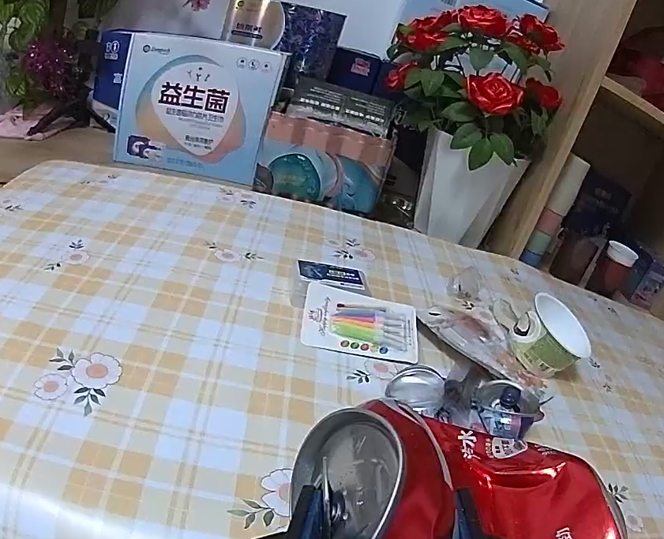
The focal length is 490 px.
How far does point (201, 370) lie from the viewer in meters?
0.361

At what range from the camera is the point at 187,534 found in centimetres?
23.6

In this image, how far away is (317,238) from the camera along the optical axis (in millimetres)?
632

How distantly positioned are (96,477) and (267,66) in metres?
0.664

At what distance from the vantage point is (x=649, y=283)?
34.65 inches

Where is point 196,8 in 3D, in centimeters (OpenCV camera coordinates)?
(-26.8, -51.8, 82.3)

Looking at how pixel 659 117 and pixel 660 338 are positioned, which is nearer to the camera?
pixel 659 117

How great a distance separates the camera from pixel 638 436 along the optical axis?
17.11 inches

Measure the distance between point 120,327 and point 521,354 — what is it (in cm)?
39.1

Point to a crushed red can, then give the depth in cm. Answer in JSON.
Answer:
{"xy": [542, 507], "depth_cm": 12.2}

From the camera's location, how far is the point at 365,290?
1.593 feet

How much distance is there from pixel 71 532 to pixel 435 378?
293mm

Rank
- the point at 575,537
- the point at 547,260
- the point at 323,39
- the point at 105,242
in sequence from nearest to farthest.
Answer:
1. the point at 575,537
2. the point at 105,242
3. the point at 323,39
4. the point at 547,260

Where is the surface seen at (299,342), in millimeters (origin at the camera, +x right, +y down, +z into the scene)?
(-29, 64, 425)

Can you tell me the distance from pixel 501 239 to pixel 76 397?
0.714 meters

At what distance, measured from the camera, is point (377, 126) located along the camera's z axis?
0.834m

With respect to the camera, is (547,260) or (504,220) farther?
(547,260)

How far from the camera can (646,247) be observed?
938 mm
